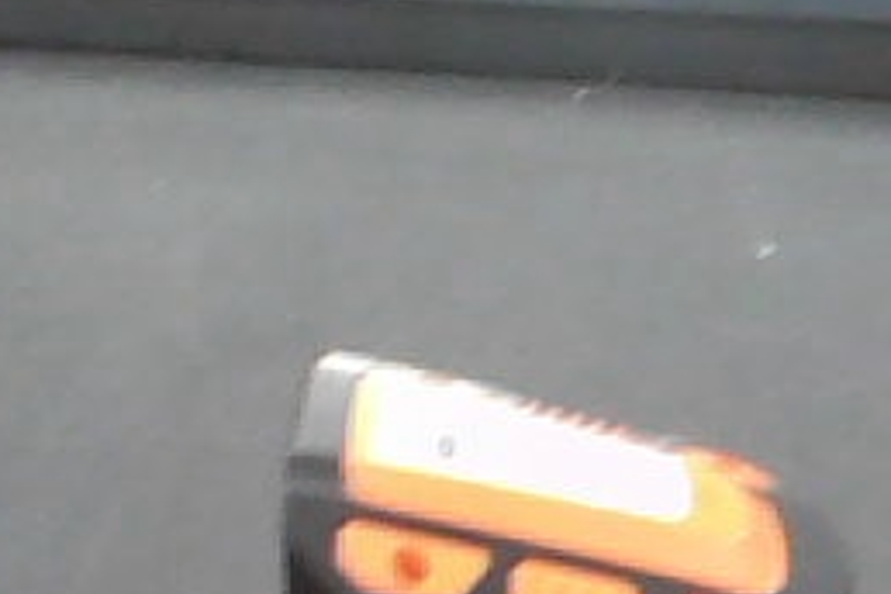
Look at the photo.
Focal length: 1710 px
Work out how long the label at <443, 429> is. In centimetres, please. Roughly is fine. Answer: 6 centimetres
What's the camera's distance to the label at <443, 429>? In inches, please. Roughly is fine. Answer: 11 inches
